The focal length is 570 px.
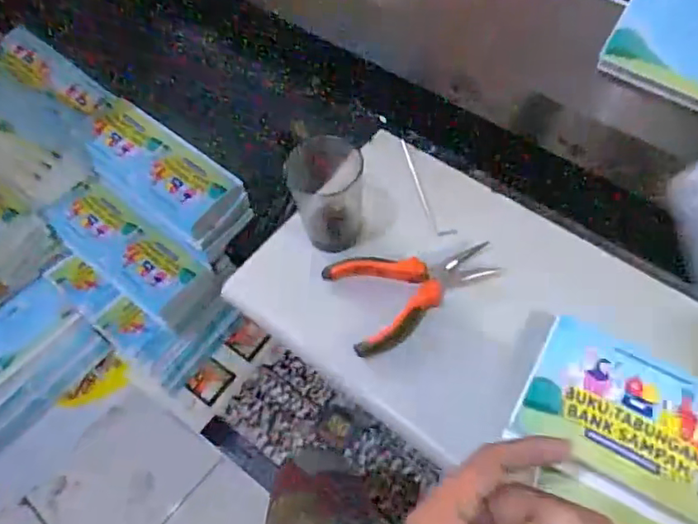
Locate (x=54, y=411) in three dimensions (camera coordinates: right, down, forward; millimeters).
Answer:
(-608, 308, 1172)

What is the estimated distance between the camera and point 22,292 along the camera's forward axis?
1112mm

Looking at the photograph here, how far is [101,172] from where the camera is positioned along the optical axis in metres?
1.068

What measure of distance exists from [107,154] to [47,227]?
0.209 m

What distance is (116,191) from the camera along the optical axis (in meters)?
1.050

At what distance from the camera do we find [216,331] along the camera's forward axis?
1.154m

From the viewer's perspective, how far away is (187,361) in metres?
1.169

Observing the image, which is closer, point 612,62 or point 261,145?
point 612,62

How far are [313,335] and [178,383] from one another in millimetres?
775

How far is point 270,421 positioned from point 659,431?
84.0 cm

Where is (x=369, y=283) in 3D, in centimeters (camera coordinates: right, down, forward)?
(1.9, 2.0, 51.6)

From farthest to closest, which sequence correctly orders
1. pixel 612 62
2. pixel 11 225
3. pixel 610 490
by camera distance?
pixel 11 225 → pixel 612 62 → pixel 610 490

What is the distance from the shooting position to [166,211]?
3.213 feet

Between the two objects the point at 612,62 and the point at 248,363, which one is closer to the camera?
the point at 612,62

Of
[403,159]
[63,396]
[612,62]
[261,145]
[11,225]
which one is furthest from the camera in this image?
[63,396]

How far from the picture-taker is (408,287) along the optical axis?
507mm

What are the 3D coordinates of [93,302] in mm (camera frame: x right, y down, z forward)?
(-507, 81, 1126)

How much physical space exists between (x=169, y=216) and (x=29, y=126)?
35.3 centimetres

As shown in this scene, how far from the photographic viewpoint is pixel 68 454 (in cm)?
115.1

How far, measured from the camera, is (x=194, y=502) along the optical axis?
3.569ft

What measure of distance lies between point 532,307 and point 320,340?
0.614ft

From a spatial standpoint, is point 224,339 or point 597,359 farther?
point 224,339

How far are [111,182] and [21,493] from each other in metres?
0.645
